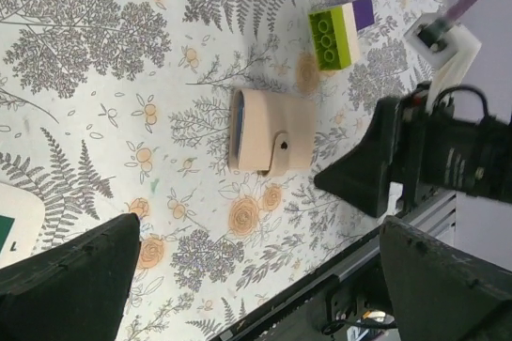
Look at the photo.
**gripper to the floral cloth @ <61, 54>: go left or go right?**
left

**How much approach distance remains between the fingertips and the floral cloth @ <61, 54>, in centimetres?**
~15.5 cm

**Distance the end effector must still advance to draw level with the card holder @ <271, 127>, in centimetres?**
~20.4 cm

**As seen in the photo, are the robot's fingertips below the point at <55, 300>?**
no

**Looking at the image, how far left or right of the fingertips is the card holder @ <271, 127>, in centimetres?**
1.2 cm right

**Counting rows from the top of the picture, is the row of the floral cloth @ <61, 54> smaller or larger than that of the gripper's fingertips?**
smaller

